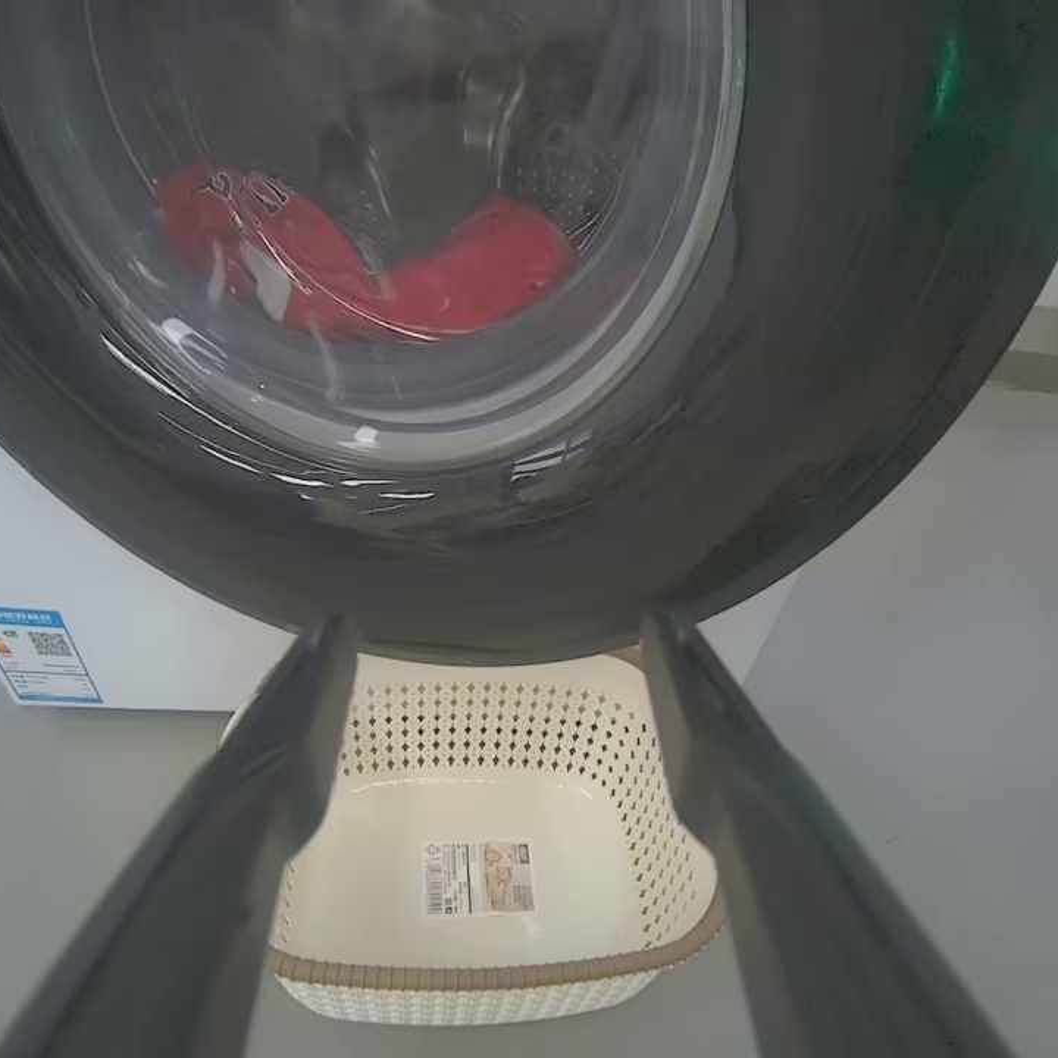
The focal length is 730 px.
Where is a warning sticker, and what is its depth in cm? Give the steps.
Position in the image: (475, 872)
Edges: (424, 880), (533, 877)
Size in pixels = √((533 - 424)² + (880 - 877)²) = 109 px
Physical size ≈ 7.5 cm
Depth = focal length × physical size / size in pixels = 730 × 7.5 / 109 = 50.2 cm
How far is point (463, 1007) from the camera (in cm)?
36.5
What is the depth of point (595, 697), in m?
0.521
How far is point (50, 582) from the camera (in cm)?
47.8
